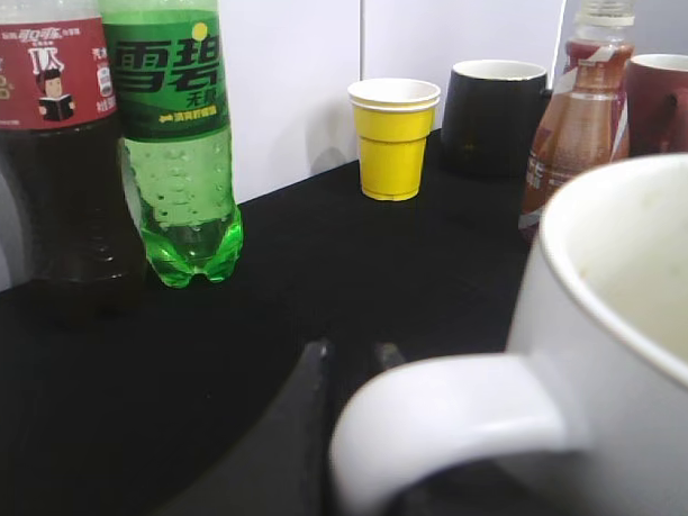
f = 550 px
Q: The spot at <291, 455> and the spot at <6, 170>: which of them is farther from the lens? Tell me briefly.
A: That would be the spot at <6, 170>.
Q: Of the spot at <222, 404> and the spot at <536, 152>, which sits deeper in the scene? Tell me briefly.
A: The spot at <536, 152> is further.
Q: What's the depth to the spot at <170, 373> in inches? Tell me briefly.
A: The spot at <170, 373> sits about 11 inches away.
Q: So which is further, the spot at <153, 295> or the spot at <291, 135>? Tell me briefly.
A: The spot at <291, 135> is farther.
